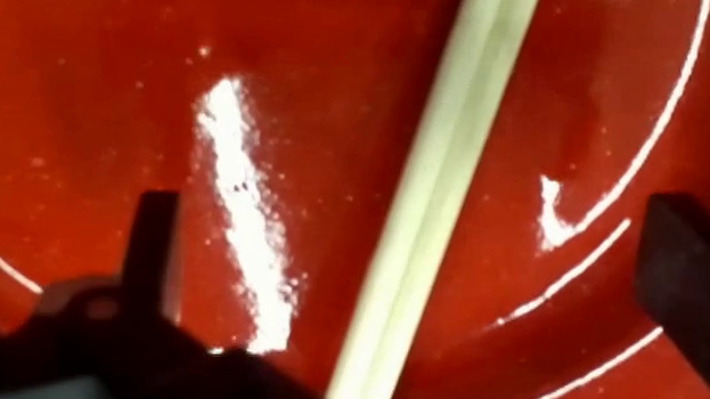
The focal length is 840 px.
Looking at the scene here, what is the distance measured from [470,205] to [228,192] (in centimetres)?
4.9

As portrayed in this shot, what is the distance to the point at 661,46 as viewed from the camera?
159 mm

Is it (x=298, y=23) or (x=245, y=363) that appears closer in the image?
(x=245, y=363)

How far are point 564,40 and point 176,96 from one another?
72 millimetres

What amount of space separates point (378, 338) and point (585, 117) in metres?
0.059

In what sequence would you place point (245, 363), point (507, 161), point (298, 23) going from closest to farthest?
1. point (245, 363)
2. point (298, 23)
3. point (507, 161)

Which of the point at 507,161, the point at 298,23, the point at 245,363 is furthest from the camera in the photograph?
the point at 507,161

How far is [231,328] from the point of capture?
7.12 inches

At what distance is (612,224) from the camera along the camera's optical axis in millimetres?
178

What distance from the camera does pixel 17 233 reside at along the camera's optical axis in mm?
161

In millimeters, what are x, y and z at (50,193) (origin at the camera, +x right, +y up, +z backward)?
(-59, 1, -158)

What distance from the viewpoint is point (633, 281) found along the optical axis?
0.572ft

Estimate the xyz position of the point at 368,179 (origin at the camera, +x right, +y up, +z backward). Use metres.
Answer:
(0.002, 0.004, -0.166)

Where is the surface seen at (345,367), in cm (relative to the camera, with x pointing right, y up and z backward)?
(-0.2, -3.4, -17.4)

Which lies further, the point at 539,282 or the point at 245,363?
the point at 539,282

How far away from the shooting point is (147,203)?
14.4 cm

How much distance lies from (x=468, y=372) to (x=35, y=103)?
10.8 centimetres

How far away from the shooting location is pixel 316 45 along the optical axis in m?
0.150

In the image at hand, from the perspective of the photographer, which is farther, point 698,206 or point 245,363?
point 698,206

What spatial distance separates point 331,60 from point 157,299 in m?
0.056

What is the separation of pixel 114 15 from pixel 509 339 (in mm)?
108

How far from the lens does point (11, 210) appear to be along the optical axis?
15.8 centimetres

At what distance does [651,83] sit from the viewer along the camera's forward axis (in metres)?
0.163
